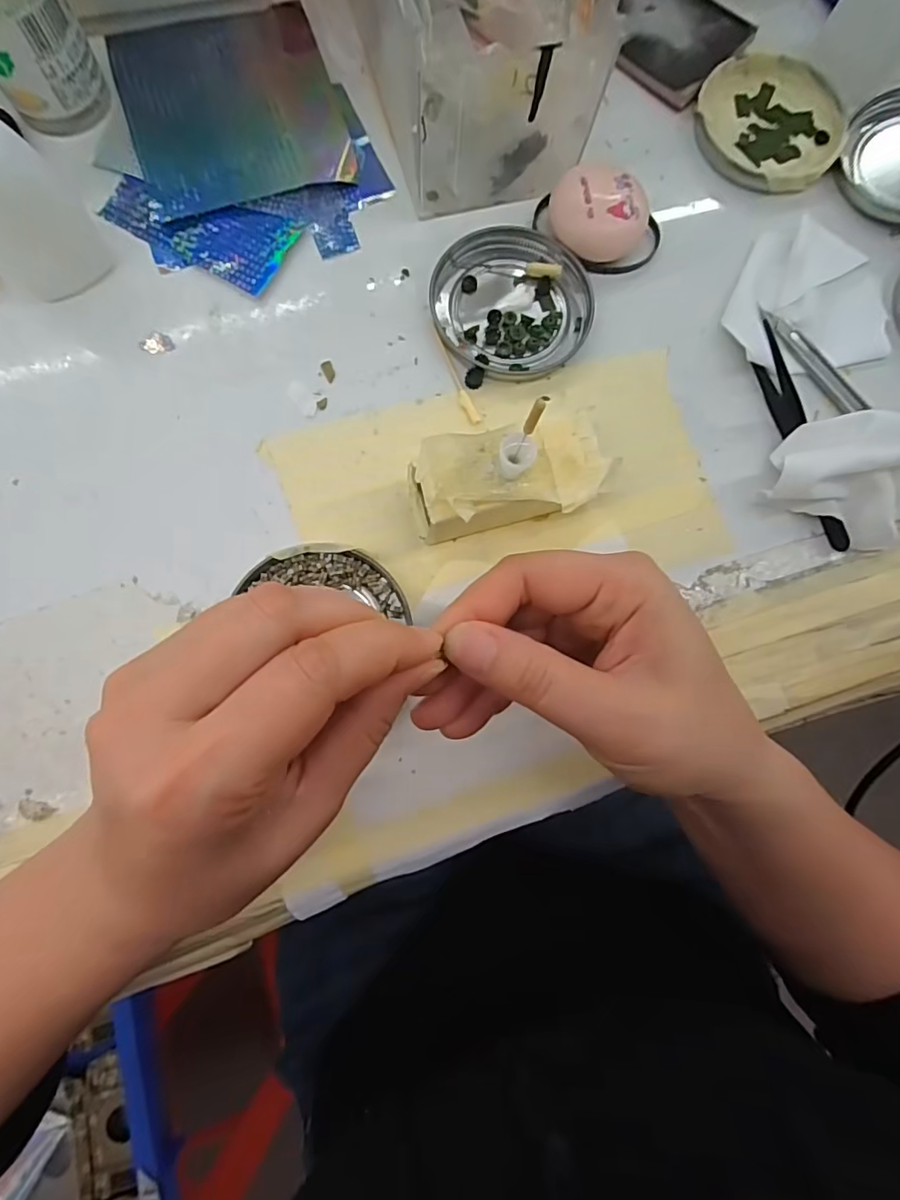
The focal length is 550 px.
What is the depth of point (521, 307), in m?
0.27
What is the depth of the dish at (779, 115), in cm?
30.0
